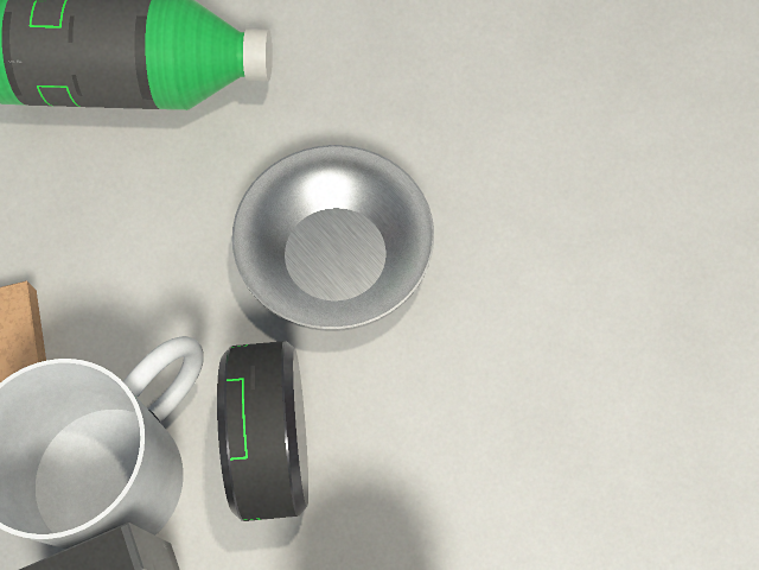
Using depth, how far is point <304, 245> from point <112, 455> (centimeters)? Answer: 15.6 cm
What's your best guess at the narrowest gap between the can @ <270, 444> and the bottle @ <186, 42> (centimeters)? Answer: 15.9 cm
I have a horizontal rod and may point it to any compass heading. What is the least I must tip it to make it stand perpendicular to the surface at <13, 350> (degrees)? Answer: 90 degrees
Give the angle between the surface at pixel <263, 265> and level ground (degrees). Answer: 35 degrees
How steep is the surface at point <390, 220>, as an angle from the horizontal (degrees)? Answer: 31 degrees
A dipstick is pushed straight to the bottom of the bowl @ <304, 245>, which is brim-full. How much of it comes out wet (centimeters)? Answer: 2.8 cm
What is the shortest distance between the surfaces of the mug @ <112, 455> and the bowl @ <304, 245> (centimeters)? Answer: 4.2 cm
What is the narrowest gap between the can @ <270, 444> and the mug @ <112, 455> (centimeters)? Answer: 1.2 cm
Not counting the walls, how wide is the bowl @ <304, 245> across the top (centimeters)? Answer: 10.8 cm
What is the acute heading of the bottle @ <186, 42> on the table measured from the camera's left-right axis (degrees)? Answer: 2 degrees
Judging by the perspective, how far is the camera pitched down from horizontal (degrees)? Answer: 68 degrees
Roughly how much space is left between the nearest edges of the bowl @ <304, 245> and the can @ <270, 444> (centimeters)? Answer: 1.7 cm
